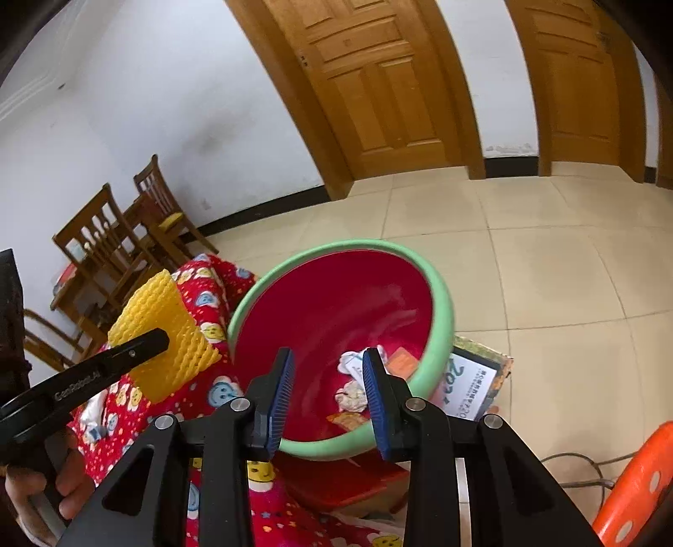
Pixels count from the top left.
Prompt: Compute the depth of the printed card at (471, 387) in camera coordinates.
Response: Depth: 346 mm.

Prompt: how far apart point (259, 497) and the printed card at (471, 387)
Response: ~352 mm

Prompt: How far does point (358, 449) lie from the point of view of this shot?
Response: That's 153 mm.

